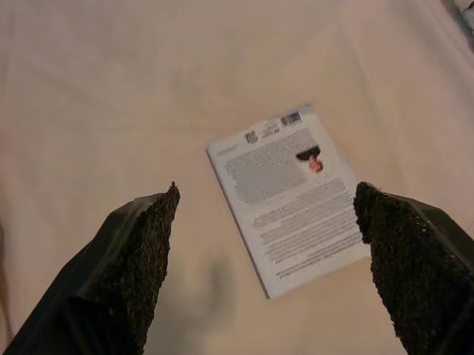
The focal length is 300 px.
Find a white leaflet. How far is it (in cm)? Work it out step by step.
Pixel: (290, 196)
Edges: (263, 121), (326, 274)
Apparent span = √((326 − 263)² + (274 − 121)²) = 165 px
Physical span ≈ 19.6 cm
Depth = focal length × physical span ÷ apparent span = 300 × 19.6 ÷ 165 = 35.6 cm
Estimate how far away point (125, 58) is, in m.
0.45
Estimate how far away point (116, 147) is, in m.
0.39
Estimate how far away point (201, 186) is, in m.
0.36
